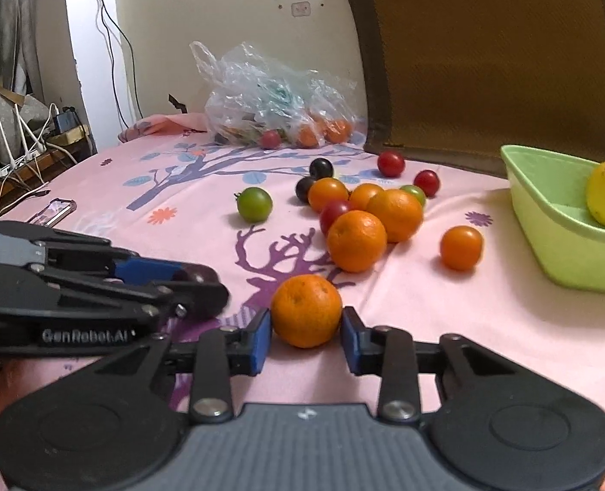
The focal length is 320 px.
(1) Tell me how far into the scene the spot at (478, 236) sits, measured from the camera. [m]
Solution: 0.181 meters
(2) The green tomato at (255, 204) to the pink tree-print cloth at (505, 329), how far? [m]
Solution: 0.204 meters
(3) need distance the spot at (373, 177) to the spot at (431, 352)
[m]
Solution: 0.269 meters
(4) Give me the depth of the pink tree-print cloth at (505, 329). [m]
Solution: 0.148 meters
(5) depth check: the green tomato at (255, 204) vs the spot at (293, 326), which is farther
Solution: the green tomato at (255, 204)
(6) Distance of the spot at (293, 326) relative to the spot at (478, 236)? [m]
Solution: 0.130 meters
